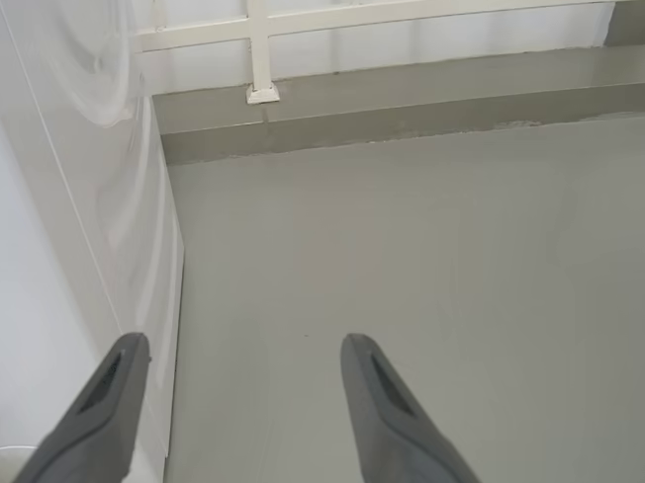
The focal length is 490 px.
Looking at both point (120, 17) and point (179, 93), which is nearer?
point (120, 17)

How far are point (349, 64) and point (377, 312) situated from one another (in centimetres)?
83.4

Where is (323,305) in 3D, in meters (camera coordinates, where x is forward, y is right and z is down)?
(0.723, 0.001, 0.095)

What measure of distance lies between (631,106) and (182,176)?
3.233ft

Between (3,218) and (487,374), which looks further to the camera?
(487,374)

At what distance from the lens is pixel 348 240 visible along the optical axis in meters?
0.855

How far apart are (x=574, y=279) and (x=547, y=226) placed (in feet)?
0.435

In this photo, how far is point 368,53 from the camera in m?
1.332

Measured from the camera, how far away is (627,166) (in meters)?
1.043

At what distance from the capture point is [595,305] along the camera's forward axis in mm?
728

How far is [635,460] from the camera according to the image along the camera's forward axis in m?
0.532

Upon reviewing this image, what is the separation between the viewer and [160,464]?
44.8 cm

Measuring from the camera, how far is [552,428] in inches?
22.10

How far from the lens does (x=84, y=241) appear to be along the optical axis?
31.7 cm

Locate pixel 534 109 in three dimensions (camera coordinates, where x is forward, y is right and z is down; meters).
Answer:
(1.186, 0.445, -0.278)

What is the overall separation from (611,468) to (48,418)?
0.551m

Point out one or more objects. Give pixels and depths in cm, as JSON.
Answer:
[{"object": "low kerb", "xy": [486, 101], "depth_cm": 116.1}, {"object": "white railing", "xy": [388, 8], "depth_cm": 118.0}]

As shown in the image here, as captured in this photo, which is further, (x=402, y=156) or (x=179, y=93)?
(x=179, y=93)
